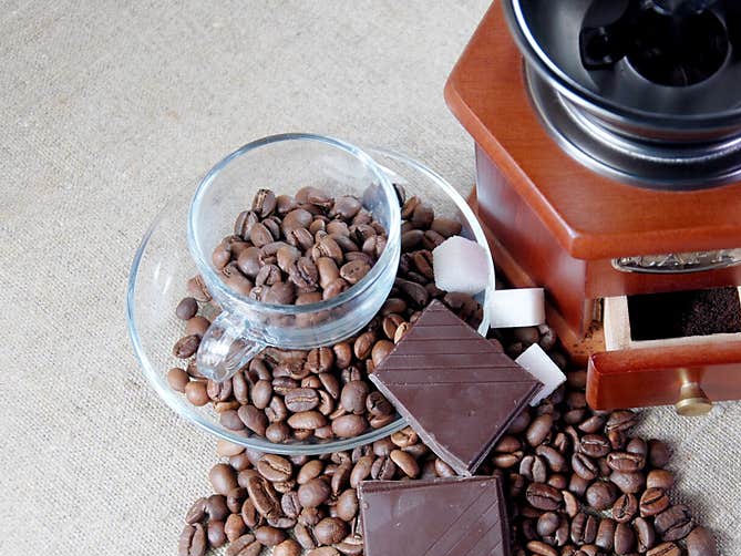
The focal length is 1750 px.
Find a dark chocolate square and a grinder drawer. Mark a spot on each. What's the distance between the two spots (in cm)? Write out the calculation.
Dark chocolate square: at (454, 388), depth ~ 69.1 cm
Grinder drawer: at (687, 352), depth ~ 66.5 cm
Gap in the image plane ~ 9.0 cm
Depth gap = 69.1 - 66.5 = 2.6 cm
Distance = sqrt(gap in the image plane**2 + depth gap**2) = sqrt(9.0**2 + 2.6**2) = 9.4 cm
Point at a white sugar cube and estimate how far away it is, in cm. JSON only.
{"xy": [541, 371], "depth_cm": 71.5}
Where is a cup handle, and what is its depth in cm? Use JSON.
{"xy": [225, 349], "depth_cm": 69.7}
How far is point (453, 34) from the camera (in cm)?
81.8
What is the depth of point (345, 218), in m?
0.715
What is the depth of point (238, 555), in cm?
70.8
